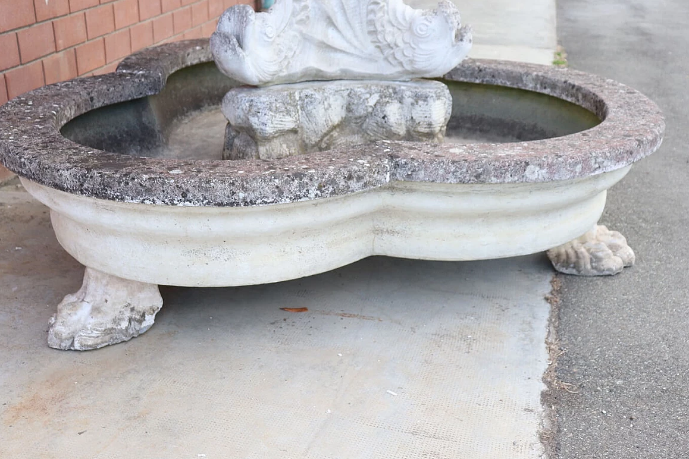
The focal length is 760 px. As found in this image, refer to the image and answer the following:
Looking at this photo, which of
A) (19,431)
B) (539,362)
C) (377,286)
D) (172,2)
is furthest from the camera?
(172,2)

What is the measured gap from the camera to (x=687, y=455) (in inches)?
75.0

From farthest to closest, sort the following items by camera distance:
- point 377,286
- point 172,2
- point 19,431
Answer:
1. point 172,2
2. point 377,286
3. point 19,431

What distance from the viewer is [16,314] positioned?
2428 mm

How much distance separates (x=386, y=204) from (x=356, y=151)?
0.64 feet

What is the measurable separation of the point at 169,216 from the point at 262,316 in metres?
0.57

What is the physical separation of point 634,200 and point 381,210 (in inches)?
72.4

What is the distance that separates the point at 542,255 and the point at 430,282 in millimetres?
527

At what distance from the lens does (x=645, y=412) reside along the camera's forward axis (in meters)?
2.07

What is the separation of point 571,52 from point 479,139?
3923mm

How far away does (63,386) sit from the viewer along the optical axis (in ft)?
6.82

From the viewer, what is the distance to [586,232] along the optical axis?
269 cm

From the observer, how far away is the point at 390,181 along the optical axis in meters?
2.15

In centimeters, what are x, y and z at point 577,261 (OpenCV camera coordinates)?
(86, 12, 280)

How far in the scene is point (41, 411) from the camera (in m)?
1.98

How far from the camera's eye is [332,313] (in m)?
2.49

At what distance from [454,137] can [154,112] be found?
1.31 metres

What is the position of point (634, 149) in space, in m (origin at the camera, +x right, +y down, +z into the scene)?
(0.87, -0.24, 2.28)

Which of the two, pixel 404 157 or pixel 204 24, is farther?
pixel 204 24

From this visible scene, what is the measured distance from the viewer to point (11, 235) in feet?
9.84

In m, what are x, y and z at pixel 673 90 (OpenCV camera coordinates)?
(2.41, -1.02, 5.60)

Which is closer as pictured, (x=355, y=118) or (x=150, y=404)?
(x=150, y=404)

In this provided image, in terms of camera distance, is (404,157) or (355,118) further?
(355,118)
